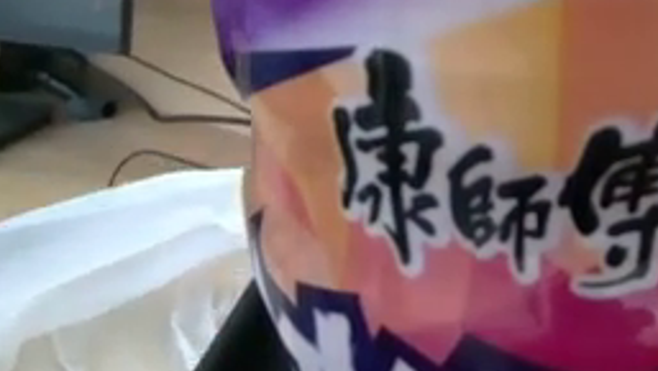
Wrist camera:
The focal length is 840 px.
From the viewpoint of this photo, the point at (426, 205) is 6.0 centimeters away.
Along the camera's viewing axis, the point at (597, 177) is 5.5 centimeters out.
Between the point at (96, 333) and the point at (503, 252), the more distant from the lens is the point at (96, 333).
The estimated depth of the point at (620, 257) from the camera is 5.7 centimeters.
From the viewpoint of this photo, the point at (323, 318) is 7.0 centimeters away.
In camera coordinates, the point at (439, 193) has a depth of 5.9 centimeters.
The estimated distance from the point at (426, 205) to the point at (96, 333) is 46.2 centimeters.
